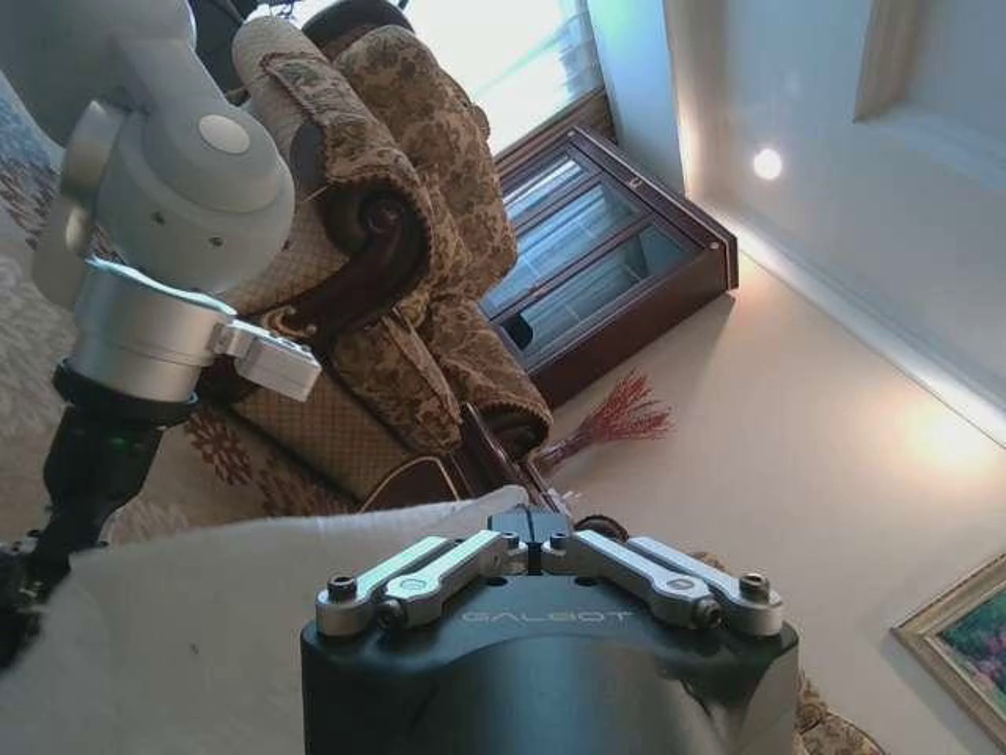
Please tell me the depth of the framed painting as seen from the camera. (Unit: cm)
241.7 cm.

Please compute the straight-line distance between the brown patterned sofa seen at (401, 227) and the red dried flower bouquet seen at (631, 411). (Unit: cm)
228.0 cm.

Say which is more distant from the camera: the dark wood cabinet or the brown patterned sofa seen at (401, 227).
The dark wood cabinet.

